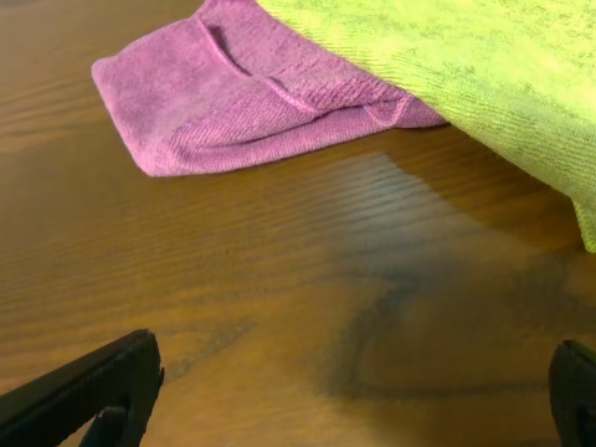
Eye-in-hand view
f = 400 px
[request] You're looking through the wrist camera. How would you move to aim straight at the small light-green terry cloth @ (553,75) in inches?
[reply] 4.1 to the right, 2.1 up
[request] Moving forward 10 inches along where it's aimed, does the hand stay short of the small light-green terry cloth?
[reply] no
